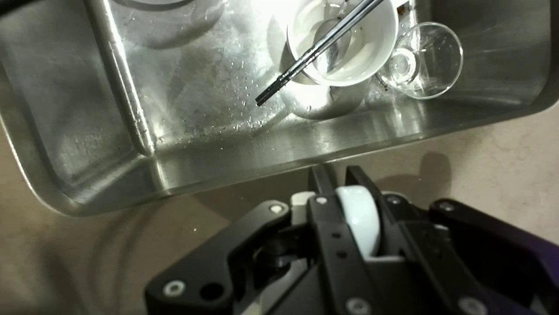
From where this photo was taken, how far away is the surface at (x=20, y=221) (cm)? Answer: 22.7 centimetres.
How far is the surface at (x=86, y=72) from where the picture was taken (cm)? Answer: 33.0 centimetres.
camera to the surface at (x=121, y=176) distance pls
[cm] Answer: 32.5 centimetres.
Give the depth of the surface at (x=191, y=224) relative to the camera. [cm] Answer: 23.4 centimetres.
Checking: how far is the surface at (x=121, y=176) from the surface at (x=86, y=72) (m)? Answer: 0.114 metres.
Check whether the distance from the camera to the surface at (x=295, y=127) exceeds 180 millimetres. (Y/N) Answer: Y.
